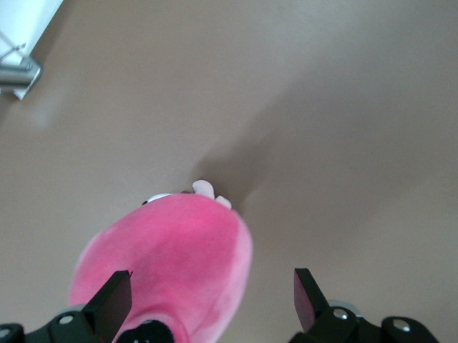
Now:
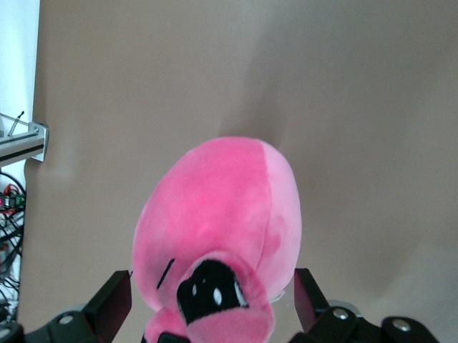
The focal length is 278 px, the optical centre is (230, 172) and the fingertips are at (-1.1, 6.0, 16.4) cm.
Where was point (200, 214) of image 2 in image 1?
[164, 270]
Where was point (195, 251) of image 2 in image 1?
[147, 303]
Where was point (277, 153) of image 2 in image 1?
[247, 237]
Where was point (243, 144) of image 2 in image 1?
[225, 216]
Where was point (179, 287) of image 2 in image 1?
[121, 335]
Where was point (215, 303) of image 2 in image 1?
out of view
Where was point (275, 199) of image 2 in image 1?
[230, 279]
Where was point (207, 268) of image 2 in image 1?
[154, 329]
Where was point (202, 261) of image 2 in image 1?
[152, 320]
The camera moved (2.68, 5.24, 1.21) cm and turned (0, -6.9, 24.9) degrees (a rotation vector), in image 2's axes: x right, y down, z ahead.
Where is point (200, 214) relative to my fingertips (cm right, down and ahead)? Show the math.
Same point in image 1: (164, 270)
Lens distortion: small
Corrected for the turn = (164, 270) rotated by (0, 6.9, -24.9) degrees = (244, 280)
Parallax in y = 280 - 214 = 66 px
Pixels from centre = 280 - 172 = 108 px
Depth = (focal length × move down - pixels from centre × move ahead) / parallax = (278 × 5.24 - 108 × 1.21) / 66 = (1456.72 - 130.68) / 66 = 1326.04 / 66 = 20.1 cm
Right of the camera = (x - centre x) × depth / focal length = (200 - 230) × 20.1 / 278 = -2.2 cm
Down from the camera = (y - centre y) × depth / focal length = (214 - 172) × 20.1 / 278 = 3.0 cm
Offset = (right, down, depth) - fingertips = (-2.2, 3.0, 20.1) - (-1.1, 6.0, 16.4) = (-1.1, -3.0, 3.7) cm
Between the fingers? no
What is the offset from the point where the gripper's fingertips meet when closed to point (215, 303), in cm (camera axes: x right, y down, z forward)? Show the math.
Same point in image 1: out of view, so can't triangulate
Depth ≈ 14.6 cm
Right of the camera = (x - centre x) × depth / focal length = (215 - 230) × 14.6 / 278 = -0.8 cm
Down from the camera = (y - centre y) × depth / focal length = (303 - 172) × 14.6 / 278 = 6.9 cm
Offset = (right, down, depth) - fingertips = (-0.8, 6.9, 14.6) - (-1.1, 6.0, 16.4) = (0.3, 0.9, -1.8) cm
Between the fingers? yes
